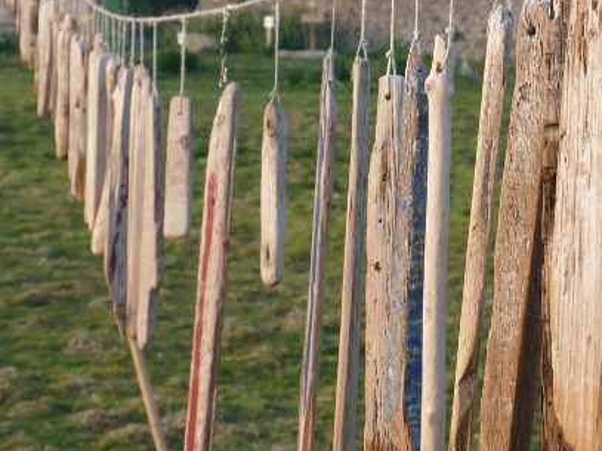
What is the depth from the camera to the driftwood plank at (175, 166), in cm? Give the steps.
Edge pixels: (181, 95), (176, 238)
Physical span across the view ≈ 33.9 cm
Span in the image = √((181 - 176)² + (238 - 95)²) = 143 px
Focal length ≈ 1490 px
Depth = focal length · physical span / span in the image = 1490 · 33.9 / 143 = 353.2 cm
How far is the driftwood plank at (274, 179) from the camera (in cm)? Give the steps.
Edge pixels: (274, 95), (271, 286)
Physical span across the view ≈ 39.4 cm
Span in the image = √((274 - 271)² + (286 - 95)²) = 191 px
Depth = focal length · physical span / span in the image = 1490 · 39.4 / 191 = 307.4 cm
